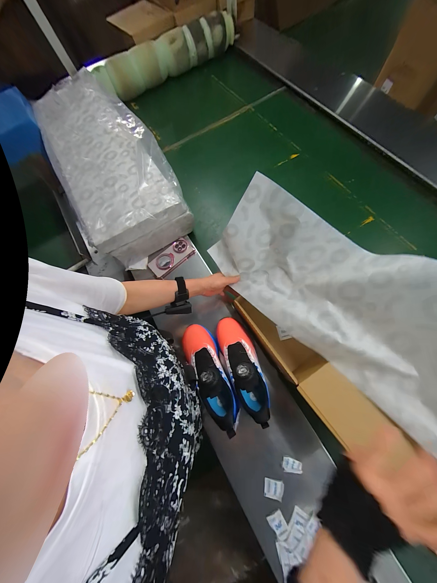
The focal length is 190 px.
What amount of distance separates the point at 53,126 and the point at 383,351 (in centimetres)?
133.0

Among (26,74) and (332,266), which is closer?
(332,266)

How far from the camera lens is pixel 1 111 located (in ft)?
2.45

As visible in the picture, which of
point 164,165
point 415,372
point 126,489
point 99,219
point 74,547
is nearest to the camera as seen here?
point 74,547

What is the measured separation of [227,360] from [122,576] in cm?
33.7

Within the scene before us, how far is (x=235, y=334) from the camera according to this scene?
1.634 ft

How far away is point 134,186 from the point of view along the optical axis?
59.5cm

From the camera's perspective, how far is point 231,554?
530 millimetres

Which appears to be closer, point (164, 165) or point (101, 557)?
point (101, 557)

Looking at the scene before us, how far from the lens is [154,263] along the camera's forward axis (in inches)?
24.63

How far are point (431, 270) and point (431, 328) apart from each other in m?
0.10

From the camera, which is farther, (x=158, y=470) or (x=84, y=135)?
(x=84, y=135)

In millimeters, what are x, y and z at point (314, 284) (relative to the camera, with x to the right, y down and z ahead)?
(230, -16, 450)

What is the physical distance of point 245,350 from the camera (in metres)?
0.47

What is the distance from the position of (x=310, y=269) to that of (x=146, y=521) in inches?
19.64

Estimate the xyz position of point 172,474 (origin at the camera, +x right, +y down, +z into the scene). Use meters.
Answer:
(-0.052, 0.207, 0.213)

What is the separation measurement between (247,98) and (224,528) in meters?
1.72

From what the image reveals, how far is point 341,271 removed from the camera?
1.430 ft

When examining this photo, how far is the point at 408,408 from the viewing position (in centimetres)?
34.8

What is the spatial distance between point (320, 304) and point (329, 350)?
10.3 cm

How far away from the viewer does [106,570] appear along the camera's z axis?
0.14 m

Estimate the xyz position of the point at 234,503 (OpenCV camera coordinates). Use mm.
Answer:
(53, 722, 641)

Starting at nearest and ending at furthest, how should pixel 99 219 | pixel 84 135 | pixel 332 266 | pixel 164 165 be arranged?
pixel 332 266 → pixel 99 219 → pixel 164 165 → pixel 84 135
